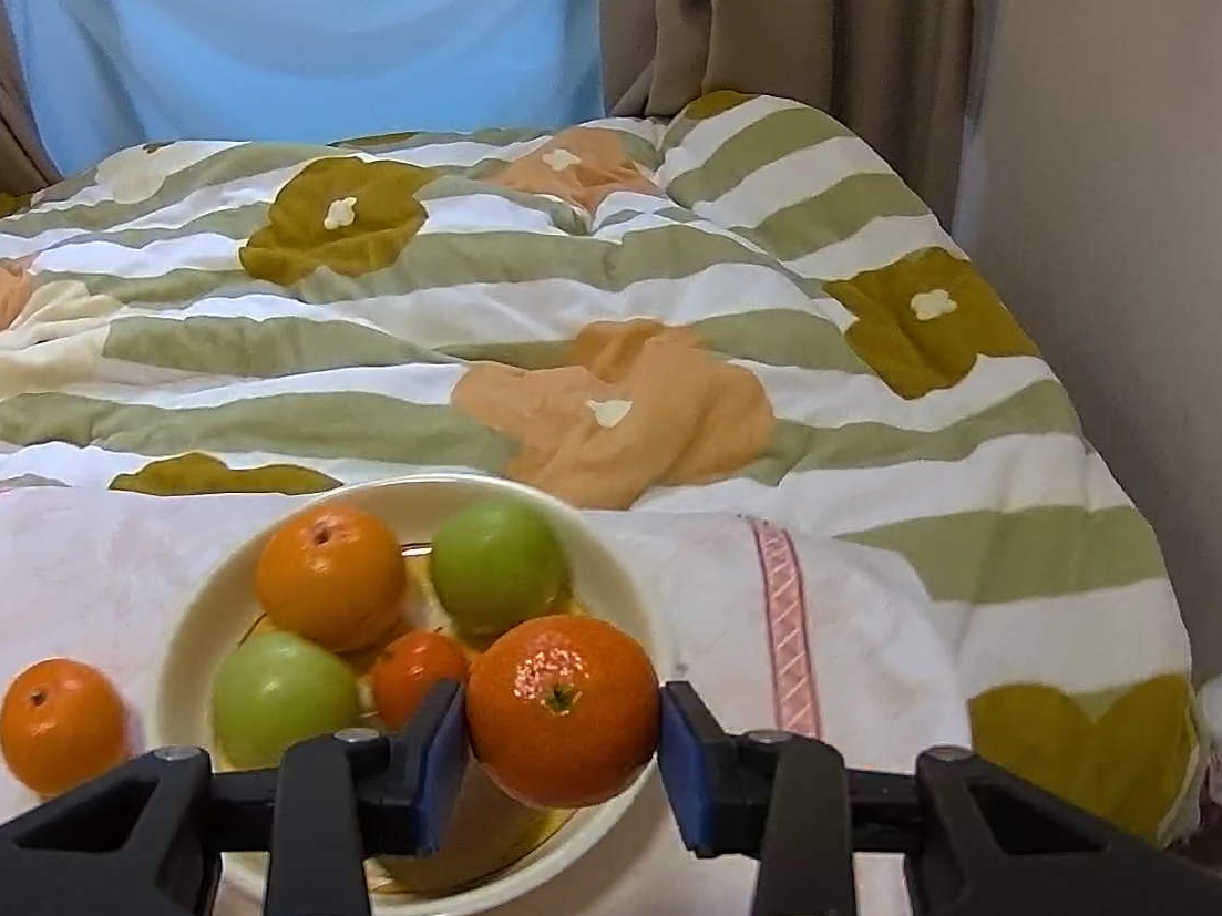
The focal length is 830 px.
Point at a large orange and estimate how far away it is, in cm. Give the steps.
Pixel: (560, 700)
Opposite edges: (562, 615), (562, 806)
Size in the image = 806 - 615 = 191 px
Real size ≈ 3.2 cm
Distance = focal length × real size / size in the image = 830 × 3.2 / 191 = 13.9 cm
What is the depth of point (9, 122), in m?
1.21
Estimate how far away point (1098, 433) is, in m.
0.91
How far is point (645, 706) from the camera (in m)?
0.13
